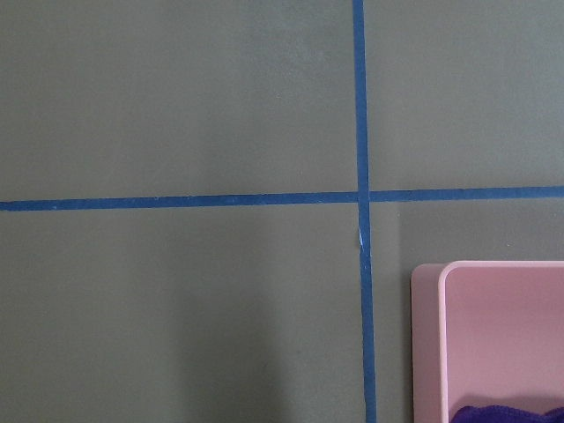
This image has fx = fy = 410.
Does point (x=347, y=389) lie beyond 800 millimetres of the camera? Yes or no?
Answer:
No.
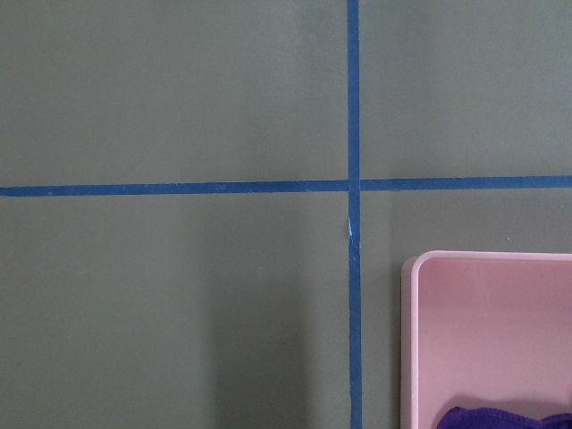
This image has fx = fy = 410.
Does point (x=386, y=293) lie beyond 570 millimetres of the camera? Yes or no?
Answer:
No.
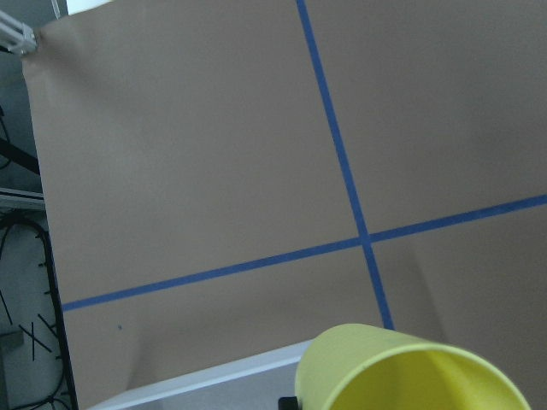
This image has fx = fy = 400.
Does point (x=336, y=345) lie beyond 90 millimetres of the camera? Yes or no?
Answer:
Yes.
